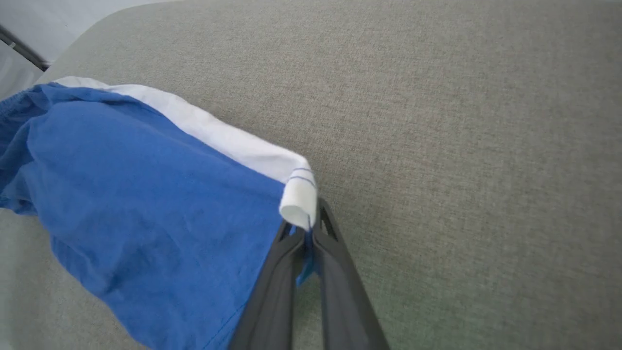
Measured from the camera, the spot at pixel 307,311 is 0.127m away.
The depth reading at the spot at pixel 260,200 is 0.135m.
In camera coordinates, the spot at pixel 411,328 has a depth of 0.114m.
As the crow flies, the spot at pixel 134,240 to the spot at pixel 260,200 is 0.081m.
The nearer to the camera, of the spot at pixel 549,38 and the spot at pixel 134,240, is the spot at pixel 134,240.
